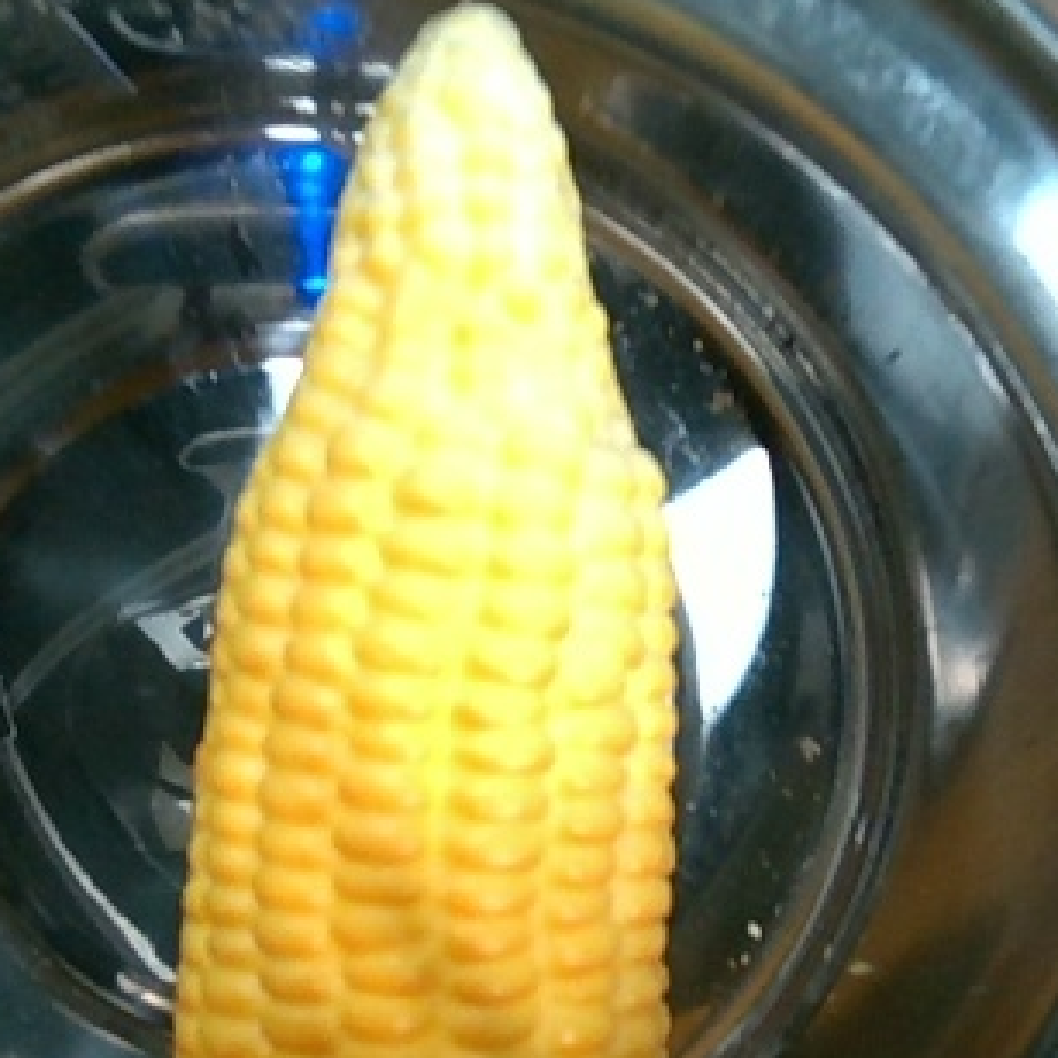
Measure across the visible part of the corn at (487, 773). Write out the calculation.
Actual size ≈ 4.0 cm
Edges: (197, 766), (673, 778)
Size in pixels = √((673 - 197)² + (778 - 766)²) = 476 px
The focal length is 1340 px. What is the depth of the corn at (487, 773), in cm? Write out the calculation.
Depth = focal length × actual size / size in pixels = 1340 × 4.0 / 476 = 11.3 cm
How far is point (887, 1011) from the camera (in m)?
0.182
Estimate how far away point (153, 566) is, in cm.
20.8
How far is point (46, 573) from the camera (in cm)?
20.5
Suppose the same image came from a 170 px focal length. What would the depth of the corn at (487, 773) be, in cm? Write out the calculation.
Depth = focal length × actual size / size in pixels = 170 × 4.0 / 476 = 1.4 cm
